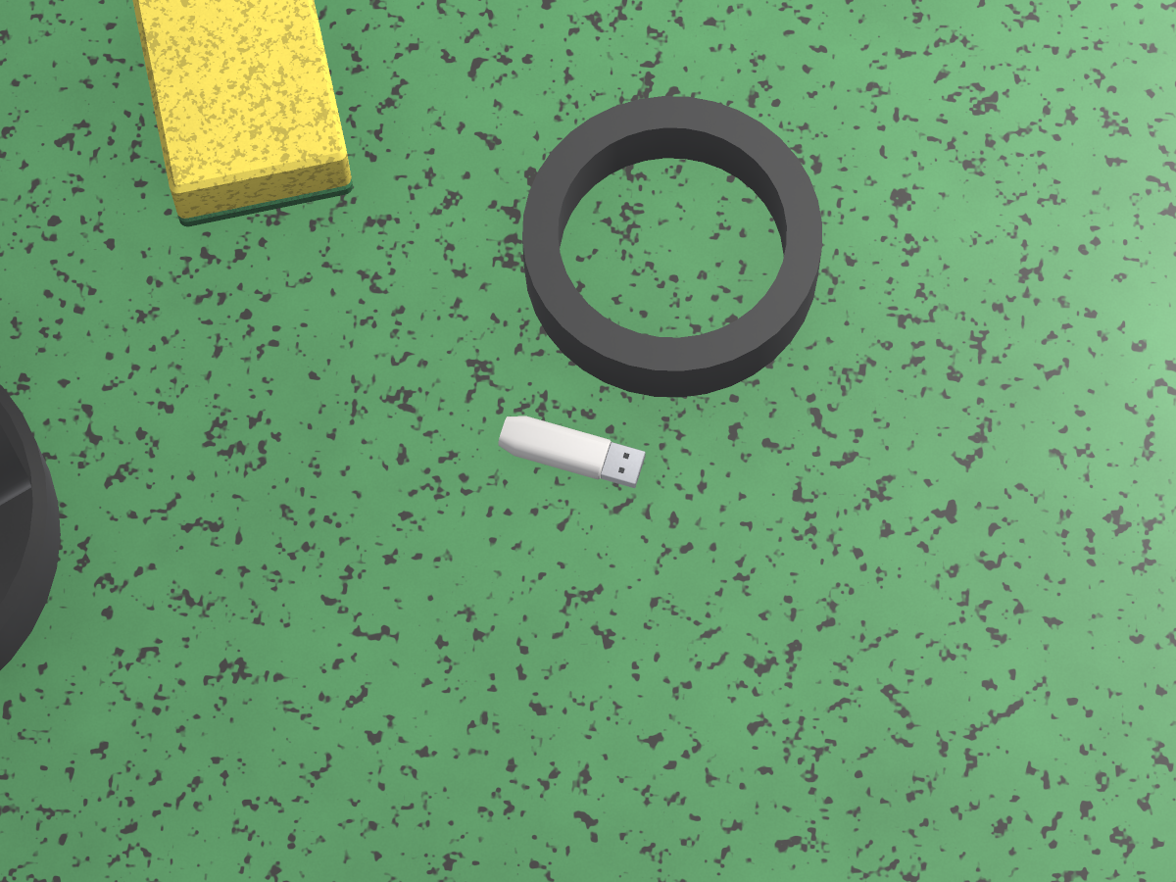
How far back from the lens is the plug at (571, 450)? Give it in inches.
44.0 inches.
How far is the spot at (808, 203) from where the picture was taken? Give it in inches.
44.5 inches.
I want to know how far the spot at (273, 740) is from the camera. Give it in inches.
43.1 inches.
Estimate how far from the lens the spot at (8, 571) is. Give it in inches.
42.4 inches.
